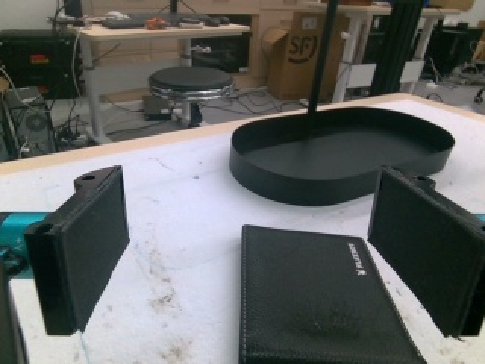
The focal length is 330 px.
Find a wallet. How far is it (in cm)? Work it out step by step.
Pixel: (312, 301)
Endpoints: (241, 294), (388, 294)
Size in the image = 388 - 241 = 147 px
Actual size ≈ 9.6 cm
Distance = focal length × actual size / size in the image = 330 × 9.6 / 147 = 21.6 cm
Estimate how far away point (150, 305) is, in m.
0.214
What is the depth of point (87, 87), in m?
1.695
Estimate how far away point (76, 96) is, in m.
2.389
